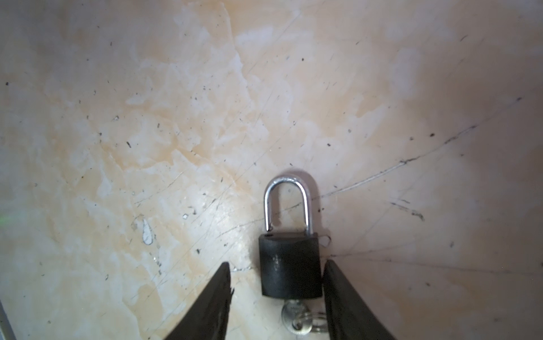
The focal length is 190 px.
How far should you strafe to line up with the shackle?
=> Right: 6 mm
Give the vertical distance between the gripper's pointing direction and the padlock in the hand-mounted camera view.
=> Up: 10 mm
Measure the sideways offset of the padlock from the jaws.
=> Right: 8 mm
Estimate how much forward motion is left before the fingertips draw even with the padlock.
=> About 5 mm
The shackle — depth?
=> About 108 mm
